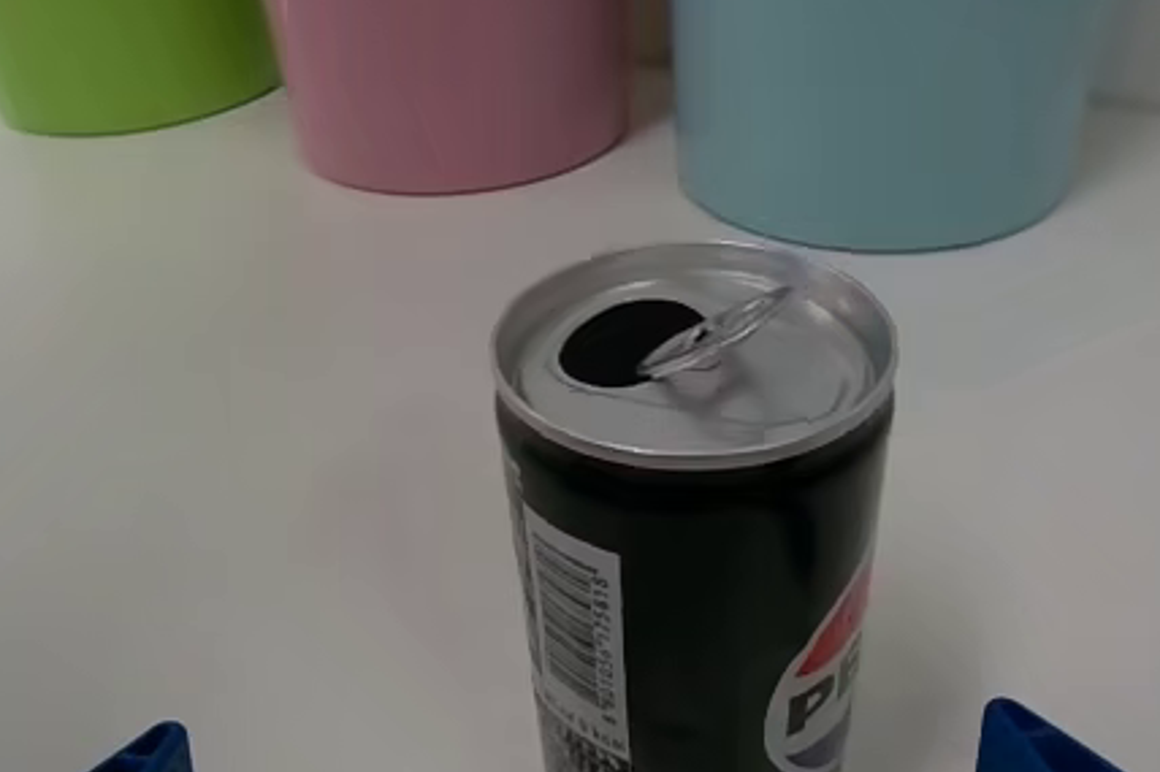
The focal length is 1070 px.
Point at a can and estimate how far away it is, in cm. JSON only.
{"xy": [697, 491], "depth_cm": 12.1}
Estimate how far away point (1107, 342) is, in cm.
31.4
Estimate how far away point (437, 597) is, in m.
0.245
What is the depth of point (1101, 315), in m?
0.327
